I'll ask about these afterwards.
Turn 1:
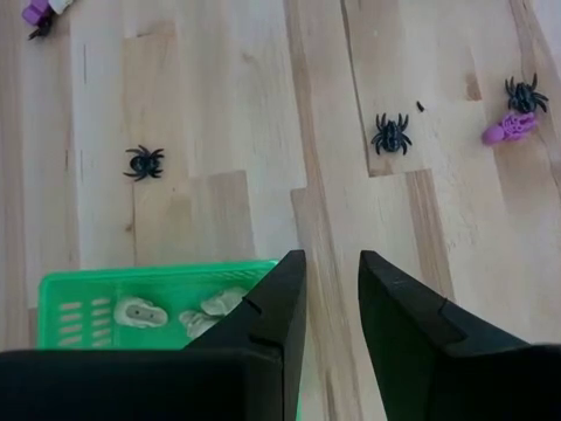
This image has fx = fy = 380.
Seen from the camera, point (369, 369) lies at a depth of 24.8cm.
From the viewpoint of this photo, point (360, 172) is 26.5cm away.
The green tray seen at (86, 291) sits 25.1cm from the camera.
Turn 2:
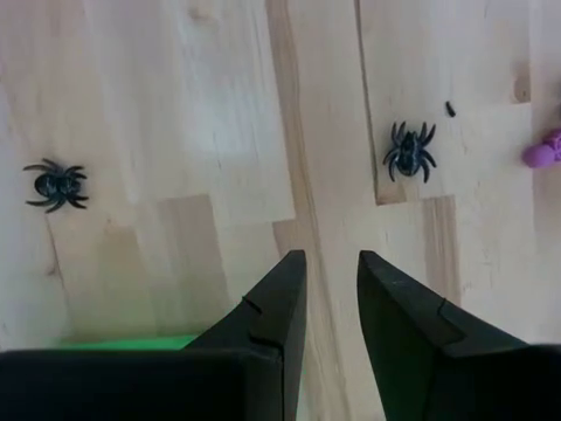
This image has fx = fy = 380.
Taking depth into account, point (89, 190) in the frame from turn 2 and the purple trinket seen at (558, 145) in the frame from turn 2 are 24.3cm apart.
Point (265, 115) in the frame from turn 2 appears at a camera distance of 19.3cm.
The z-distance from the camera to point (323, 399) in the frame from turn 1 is 25.0cm.
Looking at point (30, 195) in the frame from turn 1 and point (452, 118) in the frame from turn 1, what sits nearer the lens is point (452, 118) in the frame from turn 1.
